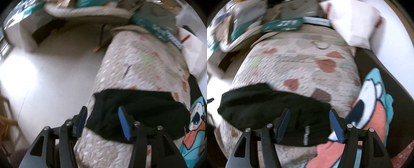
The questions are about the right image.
### How far off is the teal packet at <283, 25> from the surface at <357, 41> (inches)?
approx. 19.8 in

### How much distance separates the camera from the surface at <265, 150> (inches)?
approx. 1.6 in

### What is the Euclidean distance between the surface at <297, 74> and the surface at <303, 73> (inches)?
approx. 1.0 in

### The surface at <243, 81> or the teal packet at <283, 25>, which one's closer?
the surface at <243, 81>

### Please report the distance between the lens and the surface at <303, 73>. [inches]
approx. 13.3 in

### what depth is the surface at <357, 41> at
[inches]
approx. 13.5 in

### what depth is the surface at <361, 117> at
[inches]
approx. 7.0 in

### Distance of the surface at <279, 54> from the lens (inches)?
approx. 14.1 in

